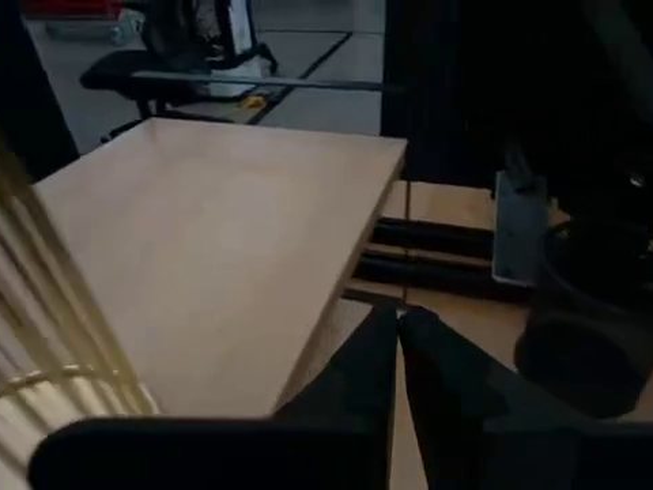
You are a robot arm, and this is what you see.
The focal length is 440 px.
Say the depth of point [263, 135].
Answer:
30 centimeters, roughly.
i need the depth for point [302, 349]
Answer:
Somewhere near 15 centimeters.
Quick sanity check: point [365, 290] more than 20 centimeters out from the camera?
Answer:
yep
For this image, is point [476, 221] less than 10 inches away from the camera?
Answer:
nope
